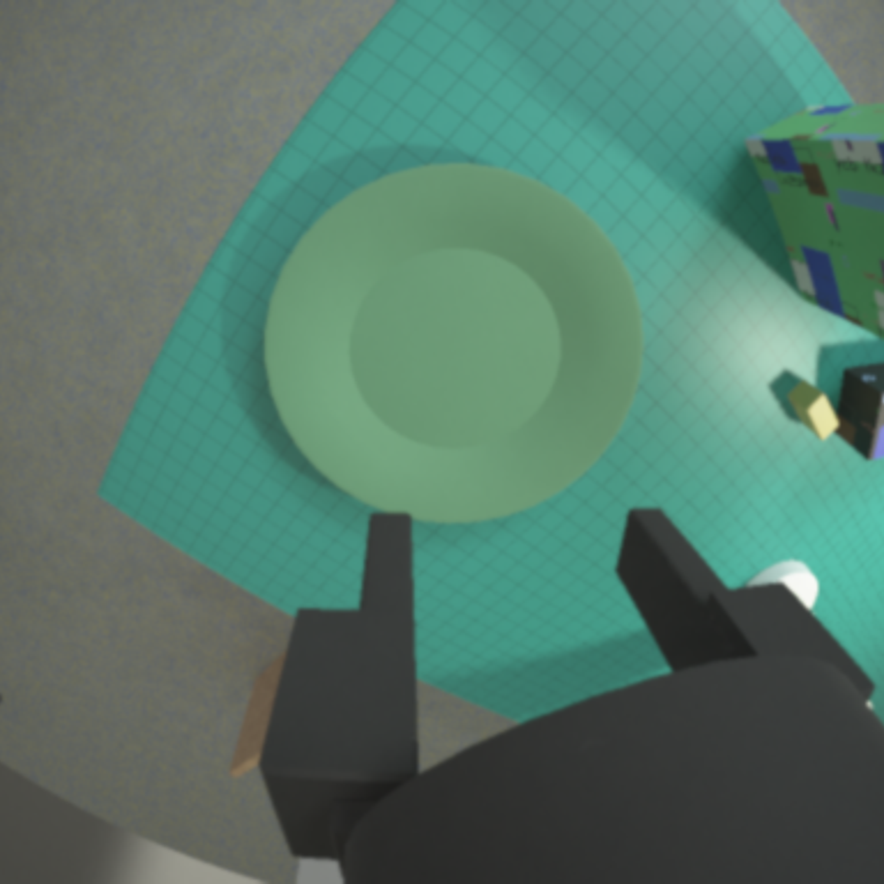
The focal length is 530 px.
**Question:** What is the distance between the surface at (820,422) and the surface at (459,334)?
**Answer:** 10.3 inches

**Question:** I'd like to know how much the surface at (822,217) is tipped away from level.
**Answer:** 90 deg

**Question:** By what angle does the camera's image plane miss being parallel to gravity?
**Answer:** 62 deg

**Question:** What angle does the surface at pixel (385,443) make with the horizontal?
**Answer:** 20 deg

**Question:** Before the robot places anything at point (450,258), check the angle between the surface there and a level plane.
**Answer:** 1 deg

